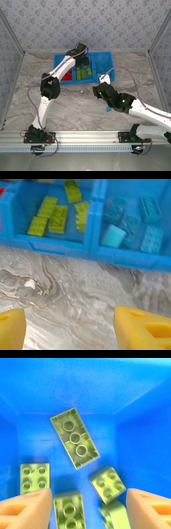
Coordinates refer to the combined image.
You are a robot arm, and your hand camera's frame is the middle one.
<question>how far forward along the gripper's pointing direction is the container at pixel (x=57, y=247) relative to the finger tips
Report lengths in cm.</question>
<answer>Estimated 22.0 centimeters.</answer>
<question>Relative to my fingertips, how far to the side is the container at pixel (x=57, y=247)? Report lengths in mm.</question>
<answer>18 millimeters left, more or less.</answer>
